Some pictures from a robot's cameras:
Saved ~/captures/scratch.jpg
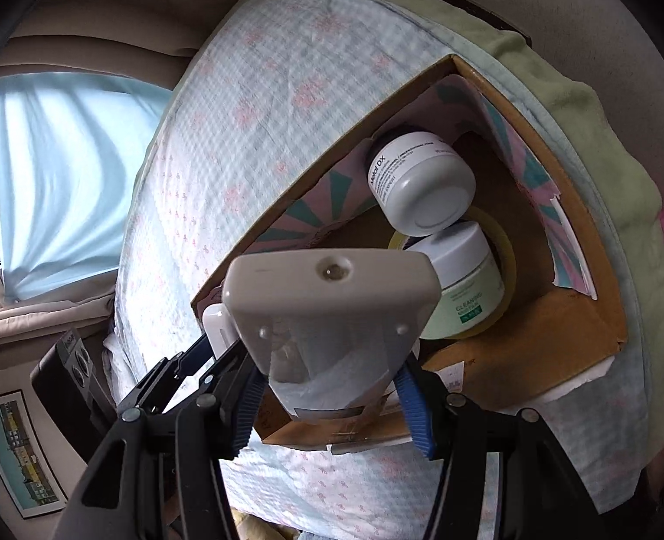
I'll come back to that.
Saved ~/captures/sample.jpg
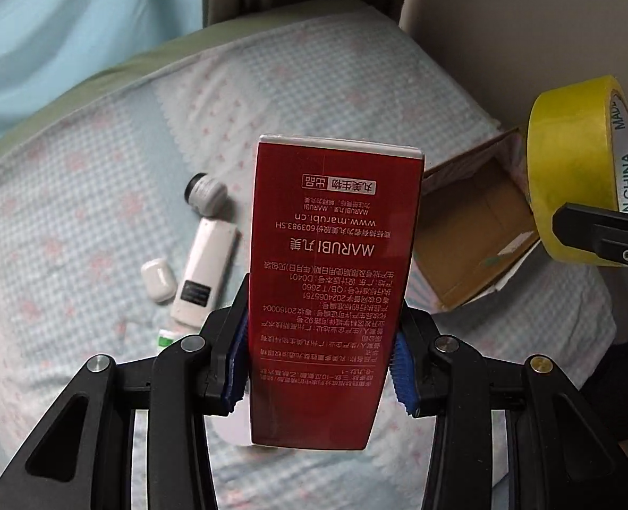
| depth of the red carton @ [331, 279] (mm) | 85 |
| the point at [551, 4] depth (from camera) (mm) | 387 |
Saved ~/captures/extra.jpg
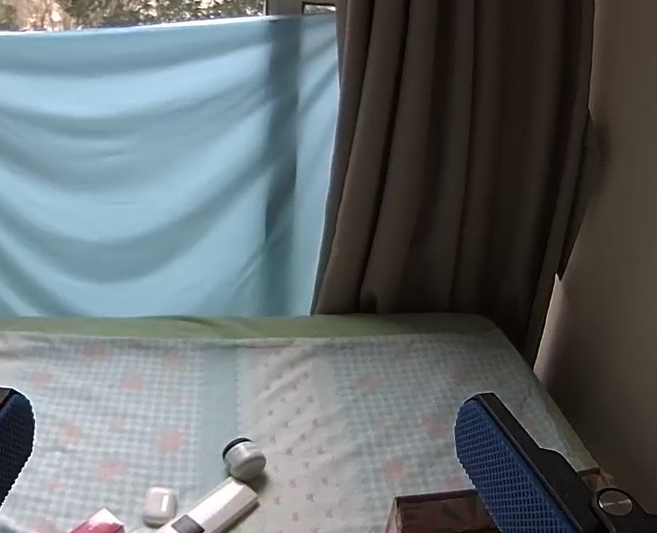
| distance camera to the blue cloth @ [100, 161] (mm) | 1057 |
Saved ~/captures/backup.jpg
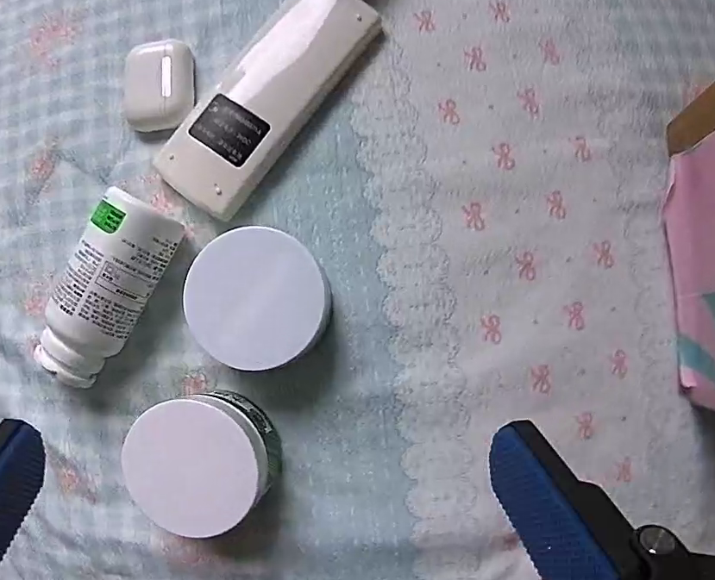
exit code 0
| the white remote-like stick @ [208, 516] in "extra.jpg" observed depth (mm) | 619 |
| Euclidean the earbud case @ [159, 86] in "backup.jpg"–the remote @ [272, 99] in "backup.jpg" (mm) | 71 |
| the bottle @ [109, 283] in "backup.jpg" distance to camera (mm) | 249 |
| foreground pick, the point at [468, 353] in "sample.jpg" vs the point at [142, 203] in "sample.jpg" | point at [468, 353] in "sample.jpg" |
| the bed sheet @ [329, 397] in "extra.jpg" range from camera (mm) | 880 |
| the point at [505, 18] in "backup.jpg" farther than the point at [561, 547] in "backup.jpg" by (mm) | 197 |
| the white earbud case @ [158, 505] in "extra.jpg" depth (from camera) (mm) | 628 |
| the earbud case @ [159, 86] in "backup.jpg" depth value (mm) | 278 |
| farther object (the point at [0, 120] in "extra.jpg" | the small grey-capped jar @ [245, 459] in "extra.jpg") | point at [0, 120] in "extra.jpg" |
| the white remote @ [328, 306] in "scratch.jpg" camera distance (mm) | 63 |
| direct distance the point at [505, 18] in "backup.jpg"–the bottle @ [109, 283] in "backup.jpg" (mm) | 275 |
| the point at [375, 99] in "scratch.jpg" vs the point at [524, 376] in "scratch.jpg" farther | point at [375, 99] in "scratch.jpg" |
